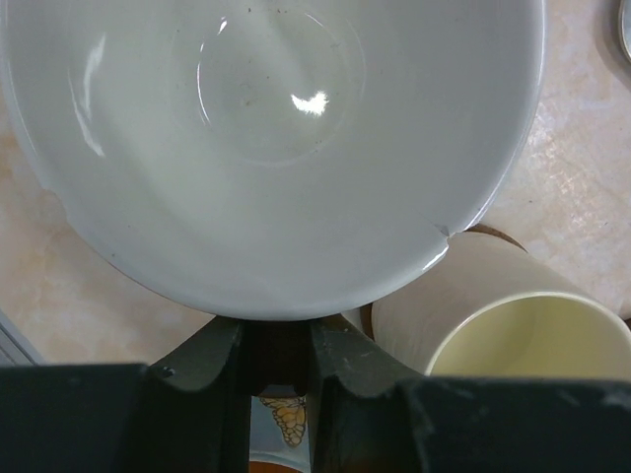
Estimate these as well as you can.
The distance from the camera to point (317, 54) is 14.6 centimeters.
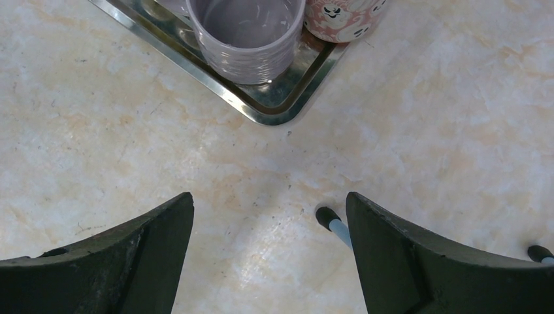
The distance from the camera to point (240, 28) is 29.1 centimeters.
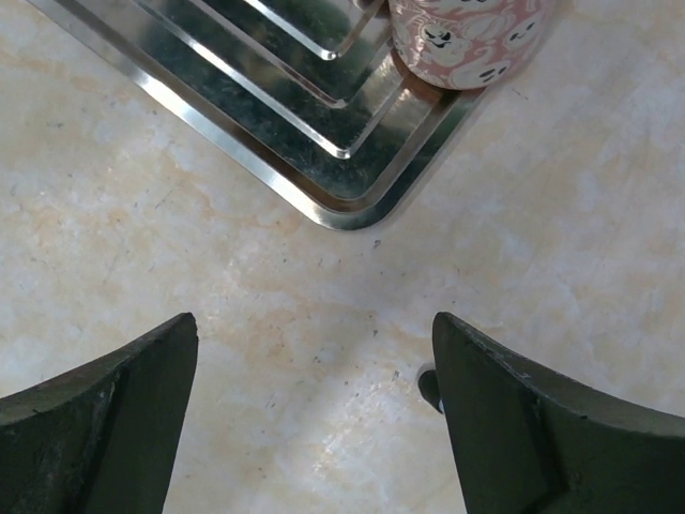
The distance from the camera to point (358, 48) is 29.3 centimeters.
